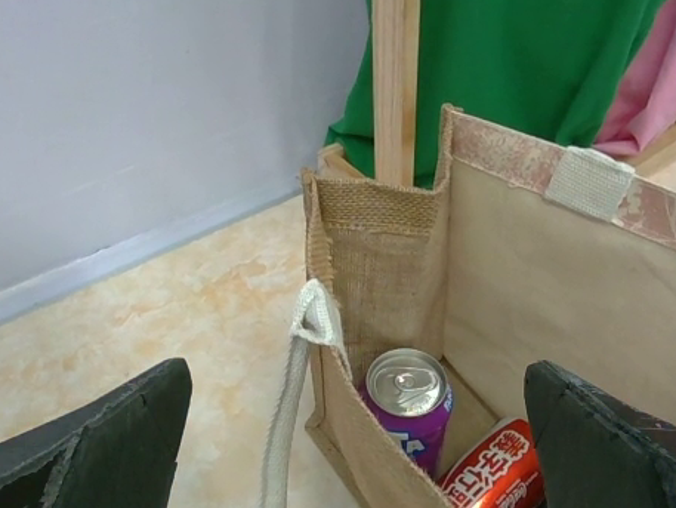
| end effector to the purple can located at (409, 403) axial | 0.11 metres |
| remaining stroke from the gripper tips to the red can located at (502, 483) | 0.08 metres |
| L/R offset from the jaws to the purple can located at (409, 403) | 0.03 metres to the right |
